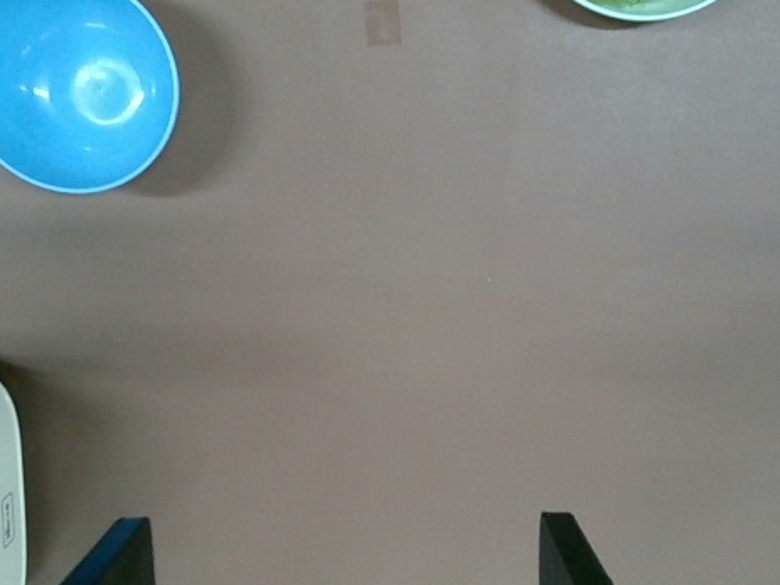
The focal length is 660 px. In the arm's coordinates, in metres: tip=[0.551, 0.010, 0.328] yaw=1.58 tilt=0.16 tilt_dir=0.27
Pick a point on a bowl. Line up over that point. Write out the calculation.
Bowl: at (66, 63)
Going straight down, the gripper lands at: (358, 258)
Offset right in the picture ≈ -0.194 m
Offset up in the picture ≈ 0.143 m
Picture right, in the arm's axes = (cos(yaw), sin(yaw)) = (cos(1.58), sin(1.58)) = (-0.009, 1.000)
Picture up, in the arm's axes = (-sin(yaw), cos(yaw)) = (-1.000, -0.009)
Move = offset right × picture right + offset up × picture up = -0.194 × (-0.009, 1.000) + 0.143 × (-1.000, -0.009) = (-0.141, -0.195) m
Target = tip + move = (0.551, 0.010) + (-0.141, -0.195) = (0.410, -0.185) m
Distance to move = √((-0.141)² + (-0.195)²) = 0.241 m
Lined up to begin with (within 0.02 m)? 0.241 ≥ 0.02, so no
